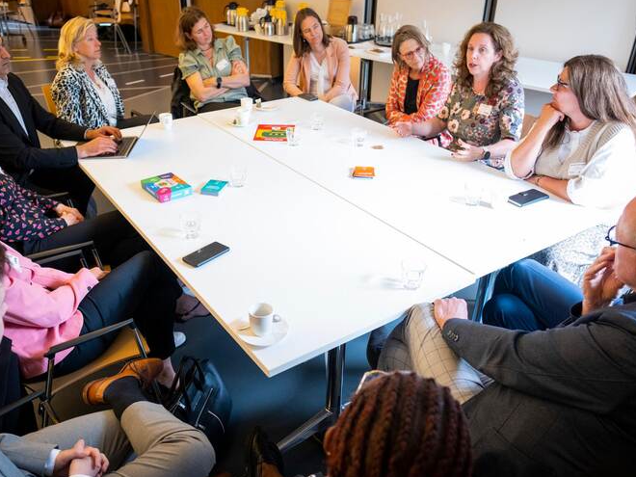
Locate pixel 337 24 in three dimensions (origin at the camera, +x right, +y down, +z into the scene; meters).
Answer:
(0.22, -2.47, 5.81)

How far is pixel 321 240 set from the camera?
1.89 meters

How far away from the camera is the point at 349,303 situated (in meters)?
1.57

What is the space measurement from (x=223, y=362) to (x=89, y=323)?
2.43ft

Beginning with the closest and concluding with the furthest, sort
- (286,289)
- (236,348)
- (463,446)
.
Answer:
1. (463,446)
2. (286,289)
3. (236,348)

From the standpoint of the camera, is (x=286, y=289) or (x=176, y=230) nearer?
(x=286, y=289)

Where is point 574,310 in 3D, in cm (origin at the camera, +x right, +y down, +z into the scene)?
(84, 24, 169)

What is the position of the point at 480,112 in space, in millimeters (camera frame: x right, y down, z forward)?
(895, -699, 2837)

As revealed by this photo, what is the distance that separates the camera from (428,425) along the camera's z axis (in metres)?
0.71

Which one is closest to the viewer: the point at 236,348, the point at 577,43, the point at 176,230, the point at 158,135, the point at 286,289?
the point at 286,289

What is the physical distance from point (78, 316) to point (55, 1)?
11.1 metres

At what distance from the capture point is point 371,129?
3129mm

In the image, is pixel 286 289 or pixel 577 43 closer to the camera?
pixel 286 289

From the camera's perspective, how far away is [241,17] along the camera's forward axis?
592 cm

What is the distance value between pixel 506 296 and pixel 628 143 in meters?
0.79

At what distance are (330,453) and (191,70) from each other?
12.3ft

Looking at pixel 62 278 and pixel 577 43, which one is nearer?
pixel 62 278

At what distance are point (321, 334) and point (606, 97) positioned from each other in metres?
1.60

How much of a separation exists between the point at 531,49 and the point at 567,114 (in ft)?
8.83

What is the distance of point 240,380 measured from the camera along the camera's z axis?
2.23 meters

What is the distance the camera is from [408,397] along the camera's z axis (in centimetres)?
74

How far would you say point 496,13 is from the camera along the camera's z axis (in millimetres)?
4663

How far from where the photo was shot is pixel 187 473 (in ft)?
4.27
